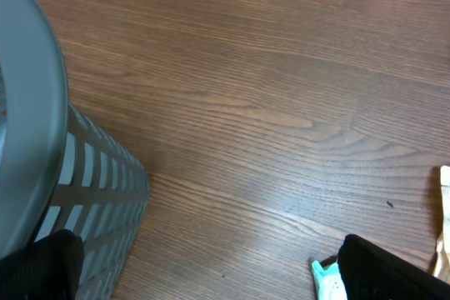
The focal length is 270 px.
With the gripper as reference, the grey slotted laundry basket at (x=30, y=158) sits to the left.
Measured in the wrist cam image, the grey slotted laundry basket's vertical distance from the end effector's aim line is 1.3 inches up.
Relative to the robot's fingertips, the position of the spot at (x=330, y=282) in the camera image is lower.
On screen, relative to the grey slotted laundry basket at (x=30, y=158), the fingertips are lower.
